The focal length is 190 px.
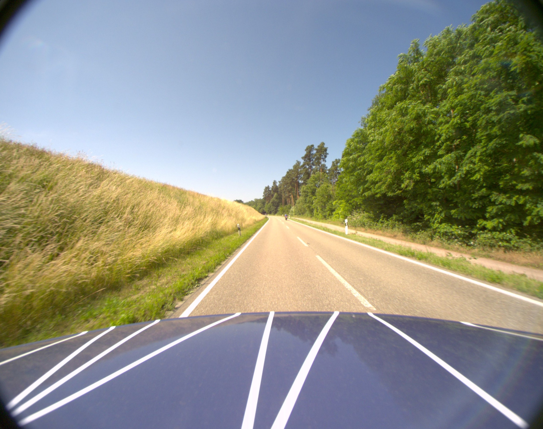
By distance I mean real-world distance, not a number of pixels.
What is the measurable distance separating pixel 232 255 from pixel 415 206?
42.4 ft

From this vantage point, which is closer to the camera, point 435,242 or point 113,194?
point 113,194

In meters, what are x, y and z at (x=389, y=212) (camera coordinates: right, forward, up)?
(11.49, 18.73, 0.41)

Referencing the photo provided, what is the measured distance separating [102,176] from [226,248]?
28.7ft

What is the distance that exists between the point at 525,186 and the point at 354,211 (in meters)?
19.4

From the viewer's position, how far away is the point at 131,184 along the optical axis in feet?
36.6

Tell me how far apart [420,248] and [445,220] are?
6.92ft

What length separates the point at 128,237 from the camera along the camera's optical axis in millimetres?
5864

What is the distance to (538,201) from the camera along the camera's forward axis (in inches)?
297

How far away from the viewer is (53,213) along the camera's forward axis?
5.61 metres

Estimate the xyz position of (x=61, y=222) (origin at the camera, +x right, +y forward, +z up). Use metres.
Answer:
(-6.24, 5.63, -0.17)

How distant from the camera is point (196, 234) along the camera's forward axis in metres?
8.90

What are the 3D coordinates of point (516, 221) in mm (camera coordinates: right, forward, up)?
(10422, 8143, -198)

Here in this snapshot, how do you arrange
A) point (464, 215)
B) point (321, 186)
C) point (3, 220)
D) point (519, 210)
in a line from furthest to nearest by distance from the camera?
1. point (321, 186)
2. point (464, 215)
3. point (519, 210)
4. point (3, 220)

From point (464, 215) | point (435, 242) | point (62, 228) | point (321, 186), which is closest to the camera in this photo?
point (62, 228)

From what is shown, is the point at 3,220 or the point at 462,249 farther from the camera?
the point at 462,249

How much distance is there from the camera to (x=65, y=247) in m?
4.54

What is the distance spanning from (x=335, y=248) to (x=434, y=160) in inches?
285

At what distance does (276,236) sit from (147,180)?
11.3m

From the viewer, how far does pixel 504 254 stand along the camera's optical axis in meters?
8.39

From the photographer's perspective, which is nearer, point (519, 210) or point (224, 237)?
point (519, 210)

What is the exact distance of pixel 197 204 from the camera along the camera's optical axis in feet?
61.2

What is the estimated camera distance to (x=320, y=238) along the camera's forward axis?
12544mm
